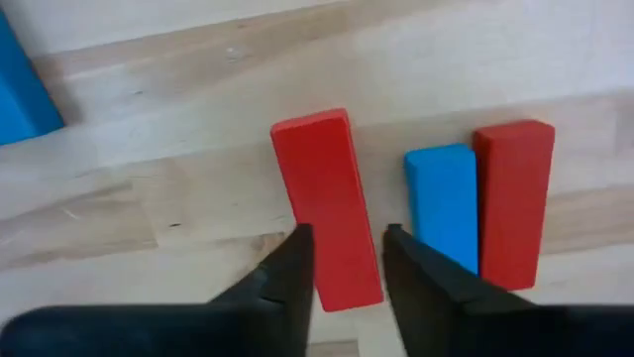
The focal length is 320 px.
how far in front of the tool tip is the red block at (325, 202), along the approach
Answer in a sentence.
The along-axis distance from the fingertips to the red block at (325, 202) works out to 0.017m.
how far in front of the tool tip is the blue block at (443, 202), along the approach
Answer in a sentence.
The along-axis distance from the fingertips to the blue block at (443, 202) works out to 0.019m.
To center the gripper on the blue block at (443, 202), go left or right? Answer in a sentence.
Measured against the claw, the blue block at (443, 202) lies right.
